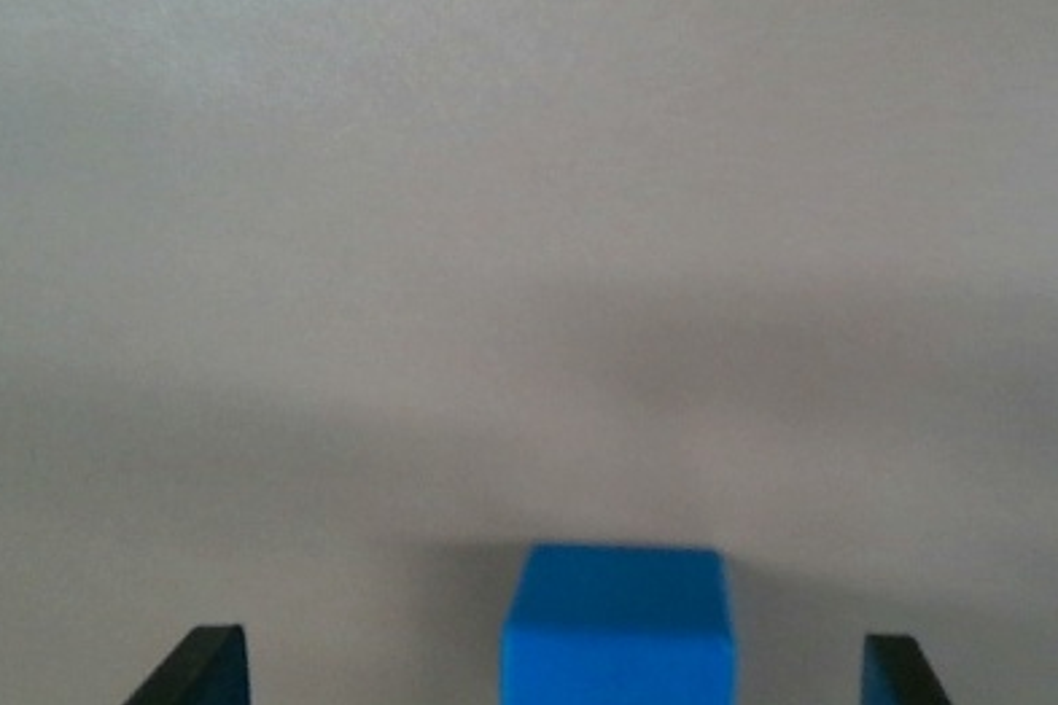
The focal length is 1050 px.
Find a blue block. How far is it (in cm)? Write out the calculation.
Position in the image: (615, 698)
Edge pixels: (500, 691), (734, 702)
Apparent size = √((734 − 500)² + (702 − 691)²) = 234 px
Actual size ≈ 5.0 cm
Distance = focal length × actual size / apparent size = 1050 × 5.0 / 234 = 22.4 cm
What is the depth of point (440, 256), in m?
0.256
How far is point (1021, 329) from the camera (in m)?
0.255
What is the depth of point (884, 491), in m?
0.262
